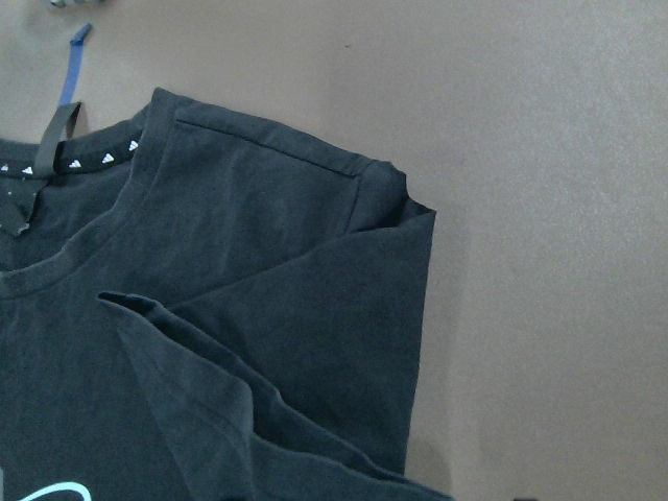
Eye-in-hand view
Could you work out the distance between the spot at pixel (595, 41) and the spot at pixel (534, 398)? Answer in inches. Reply in plain English.
About 6.3 inches, straight-line.
In this picture, how far from the camera is the spot at pixel (398, 261)? Answer in inches. Reply in plain English.
7.9 inches from the camera.
Out of the spot at pixel (650, 290) and the spot at pixel (595, 41), which one is the farther away? Reply in plain English.
The spot at pixel (595, 41).
Let me check the distance from the spot at pixel (309, 266) to the spot at pixel (650, 290). Answer in inches. Reply in plain English.
Around 5.4 inches, point to point.
Measure the straight-line distance from the spot at pixel (484, 206) to the spot at pixel (404, 372). Answer in inches. Reply in plain English.
approx 3.1 inches
